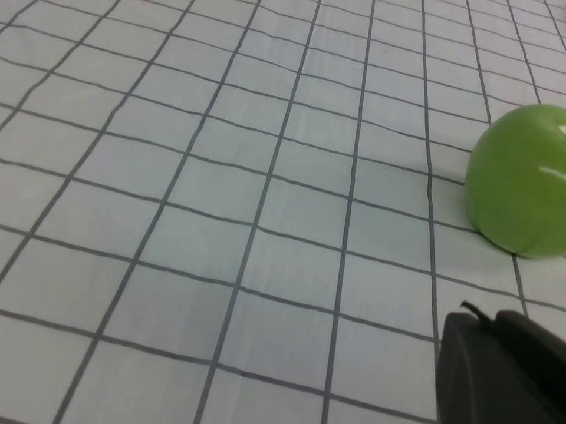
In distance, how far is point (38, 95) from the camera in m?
0.302

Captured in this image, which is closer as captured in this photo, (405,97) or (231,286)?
(231,286)

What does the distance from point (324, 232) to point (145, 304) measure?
100mm

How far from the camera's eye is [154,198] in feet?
0.878

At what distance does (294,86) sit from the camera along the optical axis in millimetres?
367

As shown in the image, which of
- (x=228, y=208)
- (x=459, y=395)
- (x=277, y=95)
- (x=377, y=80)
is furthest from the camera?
(x=377, y=80)

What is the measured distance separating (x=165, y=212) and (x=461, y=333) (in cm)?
18.5

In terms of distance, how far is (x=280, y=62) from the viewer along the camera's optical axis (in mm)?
385

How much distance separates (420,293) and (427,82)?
0.682ft

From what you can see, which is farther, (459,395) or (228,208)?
(228,208)

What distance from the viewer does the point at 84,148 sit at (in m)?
0.282

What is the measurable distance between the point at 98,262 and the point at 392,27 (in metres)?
0.340

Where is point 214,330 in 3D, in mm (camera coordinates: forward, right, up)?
(224, -29, -50)

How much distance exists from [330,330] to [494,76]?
0.304 meters

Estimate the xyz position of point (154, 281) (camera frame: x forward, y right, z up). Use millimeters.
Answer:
(234, -57, -31)

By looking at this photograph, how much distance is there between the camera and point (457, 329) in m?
0.107

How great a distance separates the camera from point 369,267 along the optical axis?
0.879ft

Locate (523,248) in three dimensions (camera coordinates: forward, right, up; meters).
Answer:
(0.284, 0.127, -0.020)

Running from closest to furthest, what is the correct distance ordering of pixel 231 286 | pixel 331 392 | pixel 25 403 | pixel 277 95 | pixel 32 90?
1. pixel 25 403
2. pixel 331 392
3. pixel 231 286
4. pixel 32 90
5. pixel 277 95

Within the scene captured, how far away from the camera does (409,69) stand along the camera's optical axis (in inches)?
16.51

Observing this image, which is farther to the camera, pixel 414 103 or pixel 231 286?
pixel 414 103

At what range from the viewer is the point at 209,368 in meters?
0.212

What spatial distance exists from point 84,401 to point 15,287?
0.059 metres
